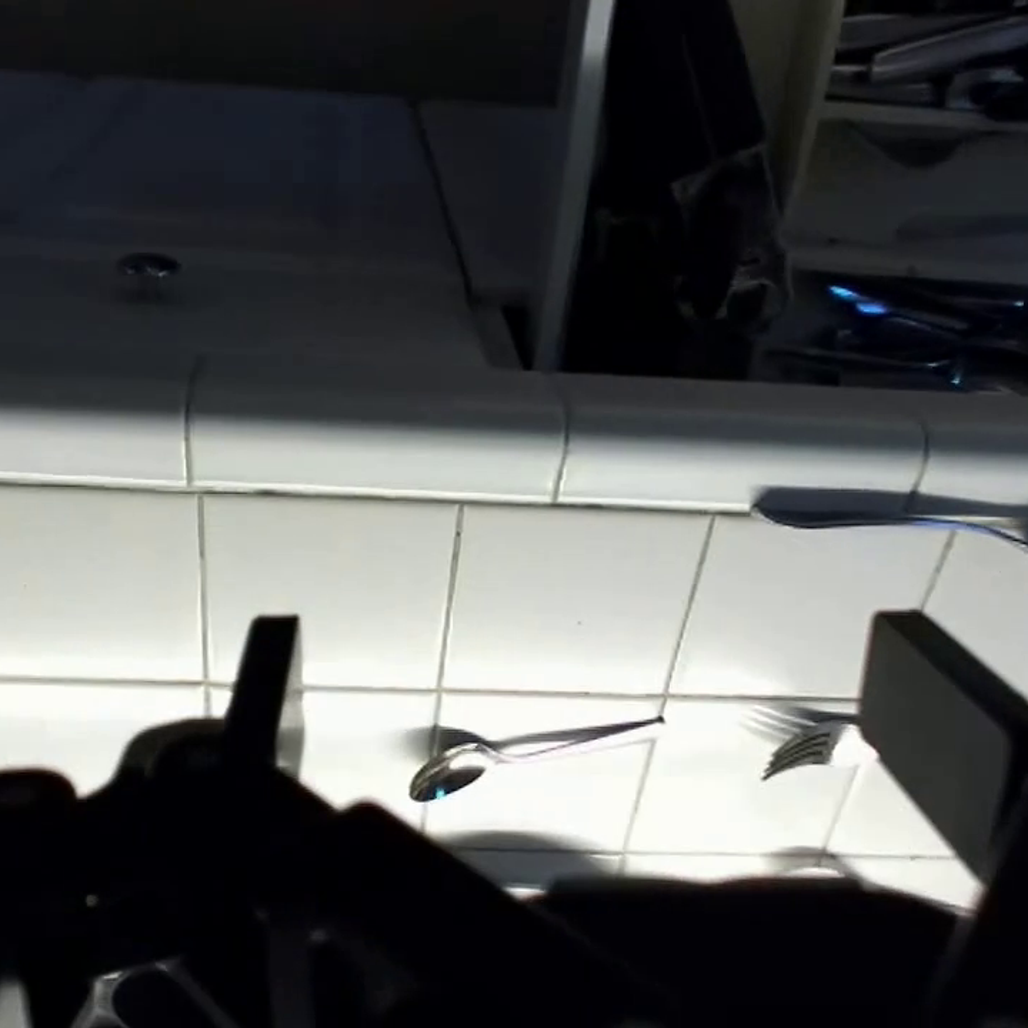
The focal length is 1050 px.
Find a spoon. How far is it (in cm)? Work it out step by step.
Pixel: (463, 761)
Edges: (412, 781), (621, 722)
Size in the image = √((621 - 412)² + (781 - 722)²) = 217 px
Actual size ≈ 10.7 cm
Distance = focal length × actual size / size in the image = 1050 × 10.7 / 217 = 51.8 cm
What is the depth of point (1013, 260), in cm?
56.5
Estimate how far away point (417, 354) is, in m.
0.513
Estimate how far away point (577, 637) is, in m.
0.487
